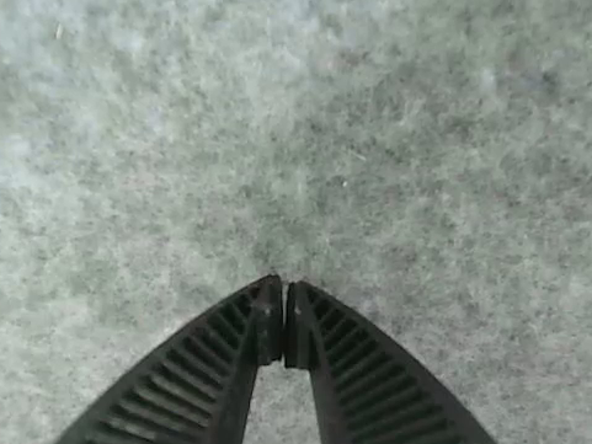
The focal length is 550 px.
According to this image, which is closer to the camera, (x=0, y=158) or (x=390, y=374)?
(x=390, y=374)

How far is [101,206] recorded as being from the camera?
124 millimetres

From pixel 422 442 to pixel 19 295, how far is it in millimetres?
96

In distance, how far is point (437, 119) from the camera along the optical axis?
11.6cm

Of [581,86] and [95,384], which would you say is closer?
[581,86]

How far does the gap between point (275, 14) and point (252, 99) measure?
0.058ft

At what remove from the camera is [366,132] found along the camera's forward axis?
4.63 inches

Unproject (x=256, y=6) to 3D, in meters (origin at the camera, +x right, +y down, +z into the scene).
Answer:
(-0.008, -0.043, 0.111)

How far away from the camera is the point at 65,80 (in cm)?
11.6

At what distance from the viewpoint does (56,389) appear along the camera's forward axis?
13.7cm

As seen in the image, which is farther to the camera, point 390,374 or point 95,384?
point 95,384

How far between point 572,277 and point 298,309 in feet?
0.214

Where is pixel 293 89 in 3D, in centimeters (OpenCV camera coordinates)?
(-0.1, -2.8, 11.5)

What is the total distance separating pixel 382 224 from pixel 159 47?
0.060 m

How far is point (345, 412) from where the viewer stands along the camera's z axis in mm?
89

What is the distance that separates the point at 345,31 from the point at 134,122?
0.157 ft

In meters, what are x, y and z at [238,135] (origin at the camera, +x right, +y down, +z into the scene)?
(-0.012, -0.018, 0.119)

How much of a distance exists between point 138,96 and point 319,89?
0.038 meters

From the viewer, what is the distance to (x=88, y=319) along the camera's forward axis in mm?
132

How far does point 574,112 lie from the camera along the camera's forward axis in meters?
0.115

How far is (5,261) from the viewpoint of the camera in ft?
0.422
